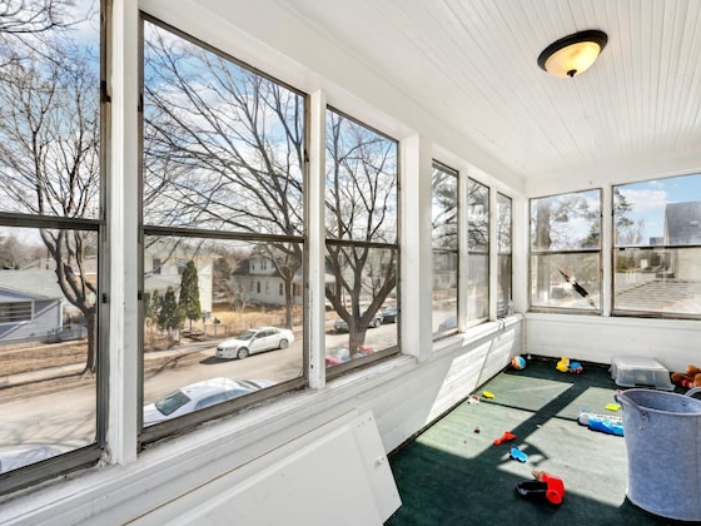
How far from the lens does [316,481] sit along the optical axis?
1750 millimetres

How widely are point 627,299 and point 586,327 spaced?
2.10ft

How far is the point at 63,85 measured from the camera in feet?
4.52

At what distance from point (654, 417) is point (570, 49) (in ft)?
7.24

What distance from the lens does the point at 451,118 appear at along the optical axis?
10.7ft

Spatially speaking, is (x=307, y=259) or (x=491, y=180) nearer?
(x=307, y=259)

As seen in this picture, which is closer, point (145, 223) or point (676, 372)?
point (145, 223)

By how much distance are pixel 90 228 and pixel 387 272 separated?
1997 millimetres

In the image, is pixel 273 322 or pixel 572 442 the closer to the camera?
pixel 273 322

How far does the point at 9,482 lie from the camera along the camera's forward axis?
1235 millimetres

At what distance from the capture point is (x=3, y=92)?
4.12ft

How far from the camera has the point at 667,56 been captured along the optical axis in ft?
7.53

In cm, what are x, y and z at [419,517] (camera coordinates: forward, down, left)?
(201, 144, -40)

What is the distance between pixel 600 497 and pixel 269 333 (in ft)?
7.33

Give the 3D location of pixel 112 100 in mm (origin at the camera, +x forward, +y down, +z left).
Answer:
(1456, -636, 931)

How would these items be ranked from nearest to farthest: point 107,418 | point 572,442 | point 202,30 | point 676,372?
point 107,418 < point 202,30 < point 572,442 < point 676,372

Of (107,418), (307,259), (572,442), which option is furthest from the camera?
(572,442)

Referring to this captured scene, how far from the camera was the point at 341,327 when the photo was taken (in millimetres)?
2505

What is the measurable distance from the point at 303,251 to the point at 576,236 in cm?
456

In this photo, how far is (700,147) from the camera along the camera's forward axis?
4.05 meters

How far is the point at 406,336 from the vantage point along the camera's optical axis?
9.86ft

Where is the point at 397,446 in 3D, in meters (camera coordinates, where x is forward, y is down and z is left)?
(2.73, 1.40, -0.37)

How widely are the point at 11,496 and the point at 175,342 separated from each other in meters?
0.67
